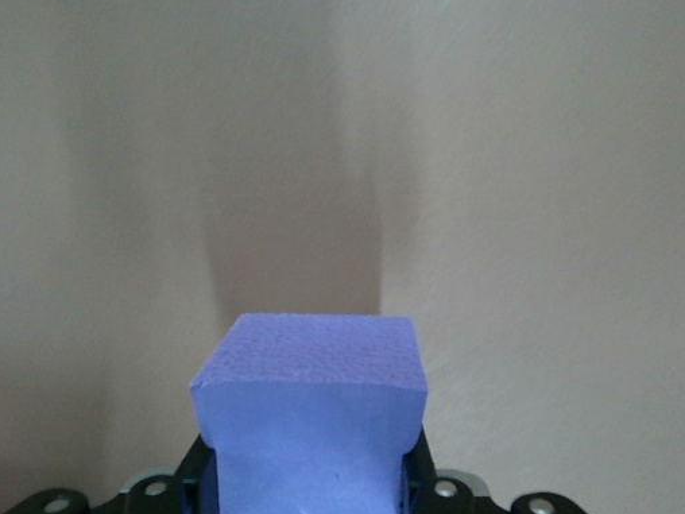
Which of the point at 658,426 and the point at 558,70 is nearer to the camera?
the point at 558,70

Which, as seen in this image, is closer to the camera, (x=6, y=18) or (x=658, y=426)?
(x=6, y=18)

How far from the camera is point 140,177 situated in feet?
0.725

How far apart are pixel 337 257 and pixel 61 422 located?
5.91 inches

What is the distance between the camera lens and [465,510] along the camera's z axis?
10.8 cm

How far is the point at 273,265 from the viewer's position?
0.741 feet

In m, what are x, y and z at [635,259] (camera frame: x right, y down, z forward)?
(0.126, 0.001, 0.222)

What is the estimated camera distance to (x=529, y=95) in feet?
0.697

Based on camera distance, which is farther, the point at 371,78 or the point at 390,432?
the point at 371,78

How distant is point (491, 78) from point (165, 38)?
13.3cm

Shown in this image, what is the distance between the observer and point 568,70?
0.691ft

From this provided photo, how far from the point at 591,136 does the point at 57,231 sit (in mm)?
229

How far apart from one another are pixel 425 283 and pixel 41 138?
0.174m

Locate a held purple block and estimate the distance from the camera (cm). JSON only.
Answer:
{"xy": [309, 448], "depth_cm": 13.1}

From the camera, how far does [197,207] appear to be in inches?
8.76

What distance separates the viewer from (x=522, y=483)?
0.240 m

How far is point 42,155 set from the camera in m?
0.220

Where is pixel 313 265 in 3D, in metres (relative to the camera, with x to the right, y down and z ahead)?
(-0.012, 0.004, 0.226)
